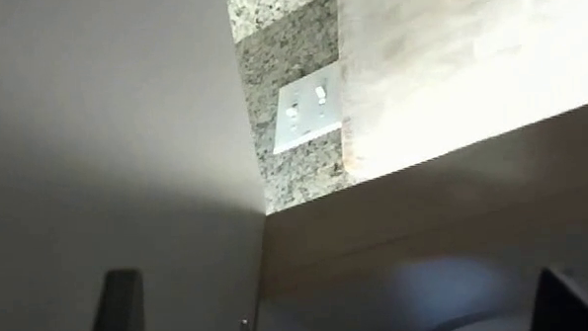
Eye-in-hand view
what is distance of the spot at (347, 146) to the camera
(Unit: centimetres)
86.7 cm
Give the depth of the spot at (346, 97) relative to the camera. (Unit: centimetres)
90.1 cm
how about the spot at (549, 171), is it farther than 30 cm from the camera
yes
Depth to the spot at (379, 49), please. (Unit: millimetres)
899 mm
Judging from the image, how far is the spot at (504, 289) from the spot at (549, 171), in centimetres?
6.7 cm
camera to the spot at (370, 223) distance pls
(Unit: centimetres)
43.1 cm
